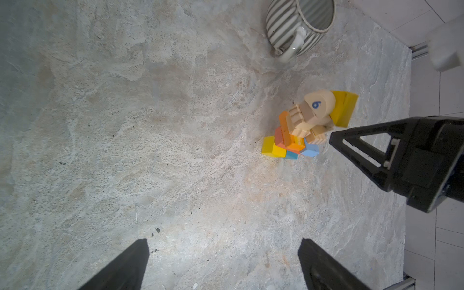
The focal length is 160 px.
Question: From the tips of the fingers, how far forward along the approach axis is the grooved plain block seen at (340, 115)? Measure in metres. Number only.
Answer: 0.14

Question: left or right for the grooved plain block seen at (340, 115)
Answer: right

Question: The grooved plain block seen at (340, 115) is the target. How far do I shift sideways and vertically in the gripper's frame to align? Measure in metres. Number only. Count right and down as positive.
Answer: 0.15, -0.04

